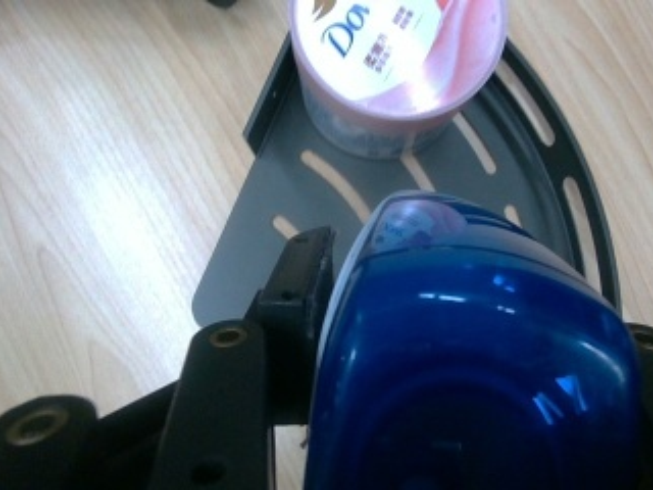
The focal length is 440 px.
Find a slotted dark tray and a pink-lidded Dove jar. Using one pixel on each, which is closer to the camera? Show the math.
Slotted dark tray: at (313, 188), depth ≈ 25.5 cm
Pink-lidded Dove jar: at (396, 56), depth ≈ 19.0 cm
Comparison: 19.0 < 25.5
Closer: pink-lidded Dove jar
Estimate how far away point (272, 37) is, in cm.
25.9
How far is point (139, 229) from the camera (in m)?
0.245
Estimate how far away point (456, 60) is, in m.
0.192
